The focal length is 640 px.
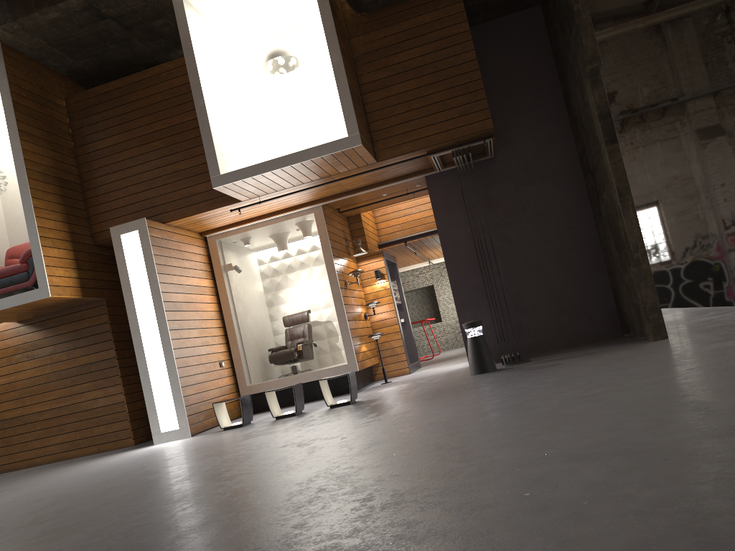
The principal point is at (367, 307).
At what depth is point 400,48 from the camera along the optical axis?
336 inches

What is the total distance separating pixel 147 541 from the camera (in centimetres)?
308

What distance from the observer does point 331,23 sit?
778 centimetres

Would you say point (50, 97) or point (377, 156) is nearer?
point (377, 156)

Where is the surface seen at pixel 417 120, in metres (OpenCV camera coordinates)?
(0.67, -2.49, 8.48)

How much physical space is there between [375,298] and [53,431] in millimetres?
5670

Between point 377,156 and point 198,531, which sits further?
point 377,156

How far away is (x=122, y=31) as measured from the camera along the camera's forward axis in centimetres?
894

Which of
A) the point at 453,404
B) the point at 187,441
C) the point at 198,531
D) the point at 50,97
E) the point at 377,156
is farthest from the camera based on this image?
the point at 50,97

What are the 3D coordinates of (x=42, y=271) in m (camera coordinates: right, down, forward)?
(-4.26, -0.47, 8.35)

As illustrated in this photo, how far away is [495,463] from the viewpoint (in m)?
3.05

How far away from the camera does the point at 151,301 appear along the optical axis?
8.75m

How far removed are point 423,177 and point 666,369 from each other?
5894 millimetres

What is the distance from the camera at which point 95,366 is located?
9474 millimetres

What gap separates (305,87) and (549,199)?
4.04m

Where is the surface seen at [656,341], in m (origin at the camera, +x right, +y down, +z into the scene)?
(3.27, 0.39, 7.19)

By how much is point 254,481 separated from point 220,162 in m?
5.20

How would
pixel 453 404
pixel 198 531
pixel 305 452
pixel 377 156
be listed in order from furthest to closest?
pixel 377 156, pixel 453 404, pixel 305 452, pixel 198 531

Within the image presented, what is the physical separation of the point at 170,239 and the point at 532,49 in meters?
6.10

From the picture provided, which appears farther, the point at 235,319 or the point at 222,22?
the point at 235,319

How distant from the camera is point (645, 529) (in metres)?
1.82

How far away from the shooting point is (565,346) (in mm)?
9395

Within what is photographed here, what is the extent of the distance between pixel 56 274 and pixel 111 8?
3.59 meters
